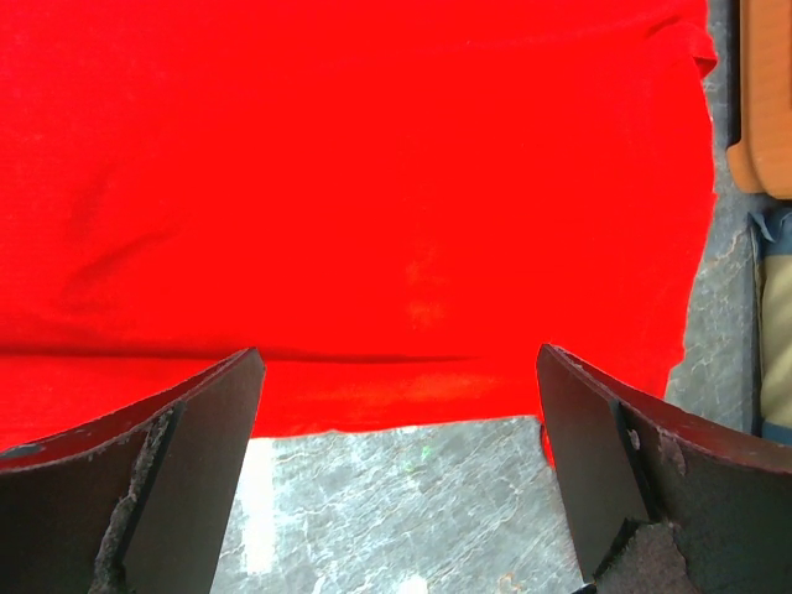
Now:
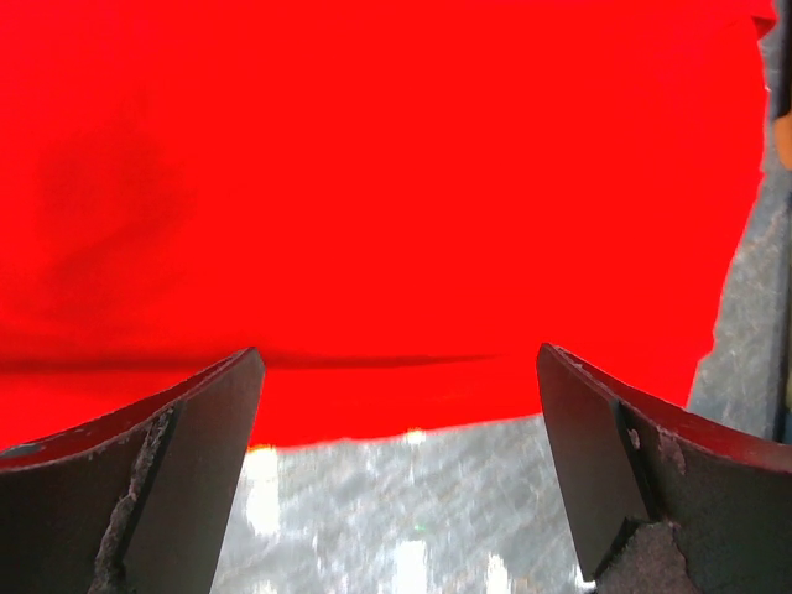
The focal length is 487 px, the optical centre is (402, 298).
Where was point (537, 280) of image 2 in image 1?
[508, 289]
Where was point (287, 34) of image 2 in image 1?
[279, 75]
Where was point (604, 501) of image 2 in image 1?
on the gripper
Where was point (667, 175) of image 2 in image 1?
[626, 195]
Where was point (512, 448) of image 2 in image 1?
[491, 446]
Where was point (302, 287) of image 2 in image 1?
[292, 290]
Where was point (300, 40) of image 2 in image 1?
[290, 80]
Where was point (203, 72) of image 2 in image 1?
[208, 106]
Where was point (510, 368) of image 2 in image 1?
[485, 369]
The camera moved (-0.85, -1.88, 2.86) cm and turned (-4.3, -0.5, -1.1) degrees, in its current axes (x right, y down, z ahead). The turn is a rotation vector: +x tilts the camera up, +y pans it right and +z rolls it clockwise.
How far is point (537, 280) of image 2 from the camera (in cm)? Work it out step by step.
Match in image 1: (508, 289)
Lens distortion: small
Corrected for the turn = (508, 289) rotated by (4.3, 0.5, 1.1) degrees = (513, 254)
Disparity in y = 254 - 280 = -26 px
Pixels from centre = 254 - 298 = -44 px
Depth = (focal length · move down - pixels from centre · move ahead) / disparity = (487 · (-1.88) - (-44) · 2.86) / (-26) = (-915.56 - (-125.84)) / (-26) = -789.72 / (-26) = 30.4 cm
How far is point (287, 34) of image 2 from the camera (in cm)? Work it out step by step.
Match in image 1: (279, 75)
Lens distortion: small
Corrected for the turn = (279, 75) rotated by (4.3, 0.5, 1.1) degrees = (284, 27)
Disparity in y = 27 - 34 = -7 px, too small to triangulate
Estimated depth ≈ 20.2 cm
